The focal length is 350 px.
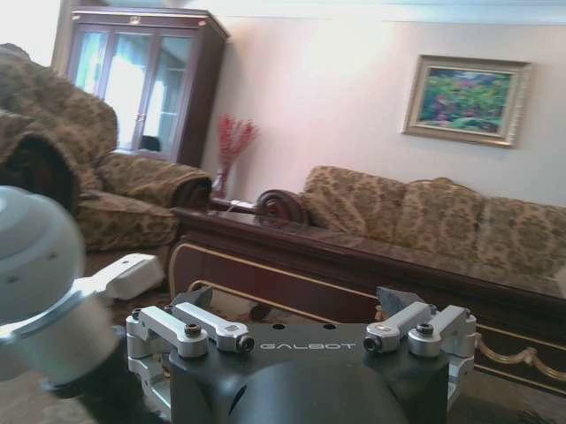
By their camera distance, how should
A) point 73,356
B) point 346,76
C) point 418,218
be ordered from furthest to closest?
point 346,76 > point 418,218 > point 73,356

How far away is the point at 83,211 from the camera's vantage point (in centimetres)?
115.7

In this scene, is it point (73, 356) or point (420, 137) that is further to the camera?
point (420, 137)

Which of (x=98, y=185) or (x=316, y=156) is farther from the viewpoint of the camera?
(x=316, y=156)

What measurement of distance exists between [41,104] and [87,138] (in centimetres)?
24.2

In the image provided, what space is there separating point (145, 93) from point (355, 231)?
7.497 feet

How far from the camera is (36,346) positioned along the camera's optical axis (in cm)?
25.6

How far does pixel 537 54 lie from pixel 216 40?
2592 millimetres

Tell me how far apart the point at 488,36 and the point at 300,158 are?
5.678 feet

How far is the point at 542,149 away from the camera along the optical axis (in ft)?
8.22

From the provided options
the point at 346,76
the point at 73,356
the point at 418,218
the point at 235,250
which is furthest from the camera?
the point at 346,76

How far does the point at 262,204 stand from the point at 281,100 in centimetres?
138.6

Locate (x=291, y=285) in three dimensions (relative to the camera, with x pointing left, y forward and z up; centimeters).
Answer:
(-3.4, 92.0, -19.1)

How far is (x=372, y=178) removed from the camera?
2612 millimetres

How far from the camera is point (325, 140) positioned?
3.01 meters

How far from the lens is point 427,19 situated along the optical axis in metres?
2.78

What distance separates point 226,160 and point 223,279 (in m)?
2.23

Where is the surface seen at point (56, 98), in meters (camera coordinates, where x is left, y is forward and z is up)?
(1.057, 1.632, 0.549)

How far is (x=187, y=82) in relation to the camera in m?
2.97

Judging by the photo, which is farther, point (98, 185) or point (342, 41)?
point (342, 41)

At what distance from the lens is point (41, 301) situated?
0.819ft

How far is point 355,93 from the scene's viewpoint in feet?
9.66

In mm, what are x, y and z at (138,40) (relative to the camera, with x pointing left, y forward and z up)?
(1292, 3170, 1605)
